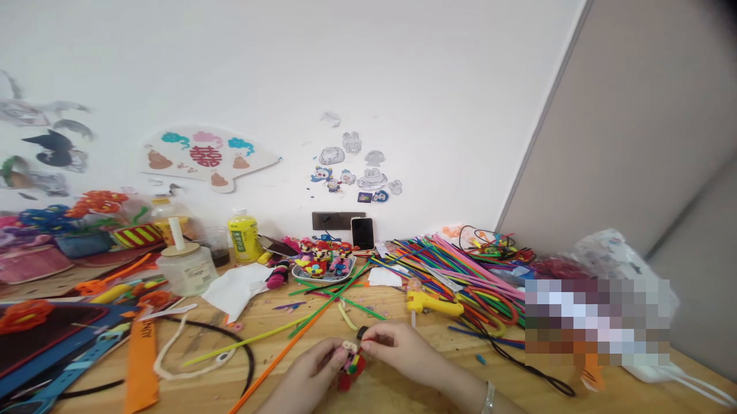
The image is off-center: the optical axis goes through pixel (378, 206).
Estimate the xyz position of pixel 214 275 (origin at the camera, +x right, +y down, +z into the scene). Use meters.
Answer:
(-0.380, 0.213, 0.424)

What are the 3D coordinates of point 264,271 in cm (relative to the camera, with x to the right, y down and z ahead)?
(-29.5, 22.3, 47.2)

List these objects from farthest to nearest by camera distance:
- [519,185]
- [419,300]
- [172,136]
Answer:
[519,185]
[172,136]
[419,300]

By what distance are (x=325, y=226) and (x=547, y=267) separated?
0.64 m

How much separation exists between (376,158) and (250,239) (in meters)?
0.47

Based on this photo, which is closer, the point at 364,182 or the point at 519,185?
the point at 364,182

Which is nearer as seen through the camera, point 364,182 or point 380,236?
point 364,182

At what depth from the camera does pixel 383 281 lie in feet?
1.50

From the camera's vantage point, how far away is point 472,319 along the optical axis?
35.2cm

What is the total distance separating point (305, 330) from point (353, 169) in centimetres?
49.5

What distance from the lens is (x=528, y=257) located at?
548mm

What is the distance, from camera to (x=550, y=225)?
639 millimetres

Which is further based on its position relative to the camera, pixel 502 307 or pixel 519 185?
pixel 519 185

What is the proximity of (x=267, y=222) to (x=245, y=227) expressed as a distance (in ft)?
0.32

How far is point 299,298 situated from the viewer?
15.80 inches

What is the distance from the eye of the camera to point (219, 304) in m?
0.35

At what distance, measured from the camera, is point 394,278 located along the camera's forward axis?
470 millimetres

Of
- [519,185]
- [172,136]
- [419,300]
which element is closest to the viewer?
[419,300]

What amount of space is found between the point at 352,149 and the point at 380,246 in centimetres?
41.8

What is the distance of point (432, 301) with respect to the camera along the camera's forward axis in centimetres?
37.6

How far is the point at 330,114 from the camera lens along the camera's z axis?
480mm

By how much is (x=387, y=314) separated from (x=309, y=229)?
1.299ft

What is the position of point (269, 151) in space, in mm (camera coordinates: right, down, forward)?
(-296, -194, 495)
